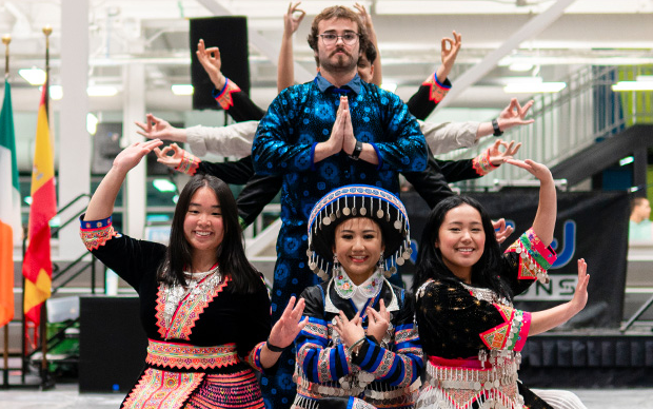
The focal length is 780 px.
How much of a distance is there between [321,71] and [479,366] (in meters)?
1.11

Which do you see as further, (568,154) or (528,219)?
(568,154)

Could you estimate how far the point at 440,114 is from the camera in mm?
14209

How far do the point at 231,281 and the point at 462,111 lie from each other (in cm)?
1282

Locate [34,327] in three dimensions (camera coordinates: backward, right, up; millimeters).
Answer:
(-5958, -2252, -946)

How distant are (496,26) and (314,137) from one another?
866cm

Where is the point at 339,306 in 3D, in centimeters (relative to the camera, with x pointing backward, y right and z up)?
(-224, 4, -29)

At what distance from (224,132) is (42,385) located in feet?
8.89

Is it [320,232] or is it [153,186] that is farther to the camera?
[153,186]

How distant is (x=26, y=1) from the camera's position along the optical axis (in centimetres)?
1120

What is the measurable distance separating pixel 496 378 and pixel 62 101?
5.50 meters

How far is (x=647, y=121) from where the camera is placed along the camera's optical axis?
488 inches

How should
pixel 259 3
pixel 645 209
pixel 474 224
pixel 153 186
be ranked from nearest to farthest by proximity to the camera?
1. pixel 474 224
2. pixel 645 209
3. pixel 259 3
4. pixel 153 186

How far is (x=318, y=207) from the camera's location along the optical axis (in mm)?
2354

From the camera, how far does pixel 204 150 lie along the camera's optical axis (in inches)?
136

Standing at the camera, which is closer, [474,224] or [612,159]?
[474,224]

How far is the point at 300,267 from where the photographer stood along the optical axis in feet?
8.58

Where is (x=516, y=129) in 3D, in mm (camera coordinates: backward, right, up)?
(-11772, 2857, 1131)

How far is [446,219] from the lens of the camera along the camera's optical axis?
218 cm

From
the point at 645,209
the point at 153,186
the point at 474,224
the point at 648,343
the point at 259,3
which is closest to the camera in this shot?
the point at 474,224

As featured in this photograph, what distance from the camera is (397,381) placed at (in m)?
2.16

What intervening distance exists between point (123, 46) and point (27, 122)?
3886mm

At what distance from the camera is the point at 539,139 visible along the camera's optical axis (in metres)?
12.0
